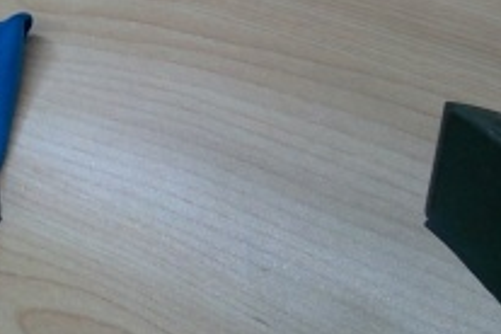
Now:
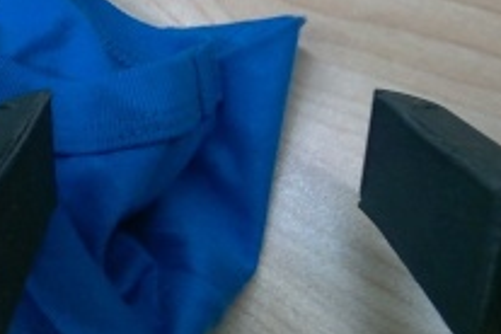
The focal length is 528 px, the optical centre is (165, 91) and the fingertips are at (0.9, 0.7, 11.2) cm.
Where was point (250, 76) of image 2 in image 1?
out of view
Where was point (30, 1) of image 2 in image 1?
out of view
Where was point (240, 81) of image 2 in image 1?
out of view
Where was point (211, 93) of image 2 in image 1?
out of view
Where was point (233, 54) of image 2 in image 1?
out of view
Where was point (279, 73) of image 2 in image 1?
[9, 47]
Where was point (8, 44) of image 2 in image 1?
out of view
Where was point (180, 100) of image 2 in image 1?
out of view
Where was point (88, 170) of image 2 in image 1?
out of view
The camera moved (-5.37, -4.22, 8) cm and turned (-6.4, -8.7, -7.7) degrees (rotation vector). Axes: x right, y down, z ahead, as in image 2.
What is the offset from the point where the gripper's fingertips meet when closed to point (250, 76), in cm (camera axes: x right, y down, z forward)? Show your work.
Match in image 1: out of view, so can't triangulate
Depth ≈ 13.5 cm
Right of the camera = (x − centre x) × depth ÷ focal length = (250 − 165) × 13.5 ÷ 528 = 2.2 cm
Down from the camera = (y − centre y) × depth ÷ focal length = (76 − 91) × 13.5 ÷ 528 = -0.4 cm
Offset = (right, down, depth) − fingertips = (2.2, -0.4, 13.5) − (0.9, 0.7, 11.2) = (1.3, -1.1, 2.3) cm
Would the fingertips close on that exact spot? no
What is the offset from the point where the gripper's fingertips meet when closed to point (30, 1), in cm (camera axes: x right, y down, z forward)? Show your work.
Match in image 1: out of view, so can't triangulate
Depth ≈ 13.9 cm
Right of the camera = (x − centre x) × depth ÷ focal length = (30 − 165) × 13.9 ÷ 528 = -3.6 cm
Down from the camera = (y − centre y) × depth ÷ focal length = (1 − 91) × 13.9 ÷ 528 = -2.4 cm
Offset = (right, down, depth) − fingertips = (-3.6, -2.4, 13.9) − (0.9, 0.7, 11.2) = (-4.5, -3.1, 2.7) cm
Would the fingertips close on that exact spot? no
